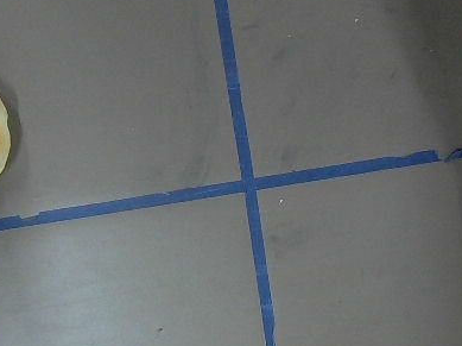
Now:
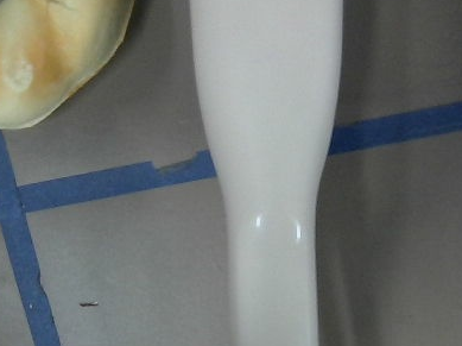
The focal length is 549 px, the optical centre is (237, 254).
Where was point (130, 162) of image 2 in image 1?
[10, 216]
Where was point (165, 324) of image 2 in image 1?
[26, 288]
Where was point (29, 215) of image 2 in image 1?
out of view
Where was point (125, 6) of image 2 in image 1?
[3, 155]
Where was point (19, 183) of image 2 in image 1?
out of view
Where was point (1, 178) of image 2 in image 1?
out of view
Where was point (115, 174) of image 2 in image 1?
[4, 220]
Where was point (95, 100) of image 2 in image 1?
out of view
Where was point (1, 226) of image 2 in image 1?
out of view
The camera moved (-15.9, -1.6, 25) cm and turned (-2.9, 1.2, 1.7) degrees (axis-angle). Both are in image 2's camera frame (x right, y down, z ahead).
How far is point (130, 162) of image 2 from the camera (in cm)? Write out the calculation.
In image 1: (10, 216)
Lens distortion: small
Without the rotation = (10, 216) rotated by (2.9, -1.2, -1.7) degrees = (-6, 195)
Shift in x = -6 - 130 = -136 px
Pixels from centre = -6 - 237 = -243 px
Depth = (focal length * move right - pixels from centre * move ahead) / shift = (549 * (-15.9) - (-243) * 25) / (-136) = (-8729.1 - (-6075)) / (-136) = -2654.1 / (-136) = 19.5 cm
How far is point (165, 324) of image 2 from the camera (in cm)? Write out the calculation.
In image 1: (26, 288)
Lens distortion: small
Without the rotation = (26, 288) rotated by (2.9, -1.2, -1.7) degrees = (14, 267)
Shift in x = 14 - 165 = -151 px
Pixels from centre = 14 - 237 = -223 px
Depth = (focal length * move right - pixels from centre * move ahead) / shift = (549 * (-15.9) - (-223) * 25) / (-151) = (-8729.1 - (-5575)) / (-151) = -3154.1 / (-151) = 20.9 cm
